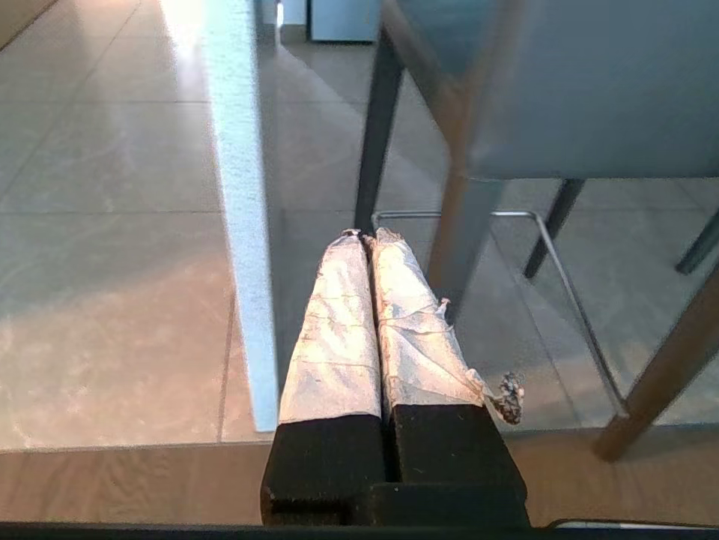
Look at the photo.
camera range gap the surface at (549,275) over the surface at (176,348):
22.9 centimetres
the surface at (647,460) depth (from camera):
80.5 centimetres
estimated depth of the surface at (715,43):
33.2 centimetres
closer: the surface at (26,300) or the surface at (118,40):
The surface at (26,300)
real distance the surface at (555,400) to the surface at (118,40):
201.5 centimetres
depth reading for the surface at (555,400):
86.7 centimetres
